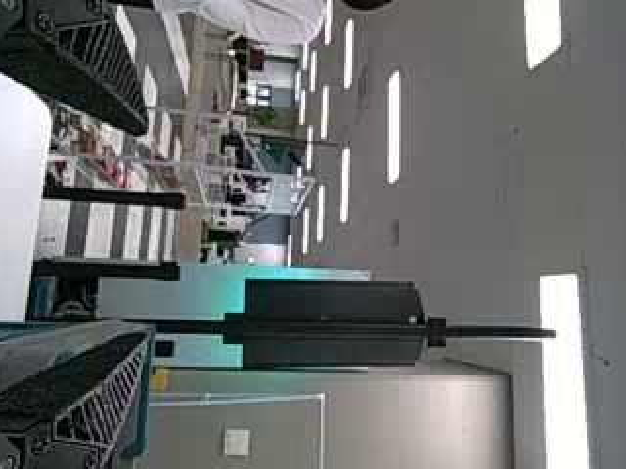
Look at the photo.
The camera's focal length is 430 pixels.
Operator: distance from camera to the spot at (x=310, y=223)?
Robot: ~21.7 ft
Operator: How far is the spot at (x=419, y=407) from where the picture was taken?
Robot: ~7.6 ft
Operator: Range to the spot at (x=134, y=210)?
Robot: ~13.2 ft
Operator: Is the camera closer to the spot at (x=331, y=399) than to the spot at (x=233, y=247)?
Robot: yes
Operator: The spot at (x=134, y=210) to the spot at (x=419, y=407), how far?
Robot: ~10.1 ft
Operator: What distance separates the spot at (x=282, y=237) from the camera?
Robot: ~21.1 ft
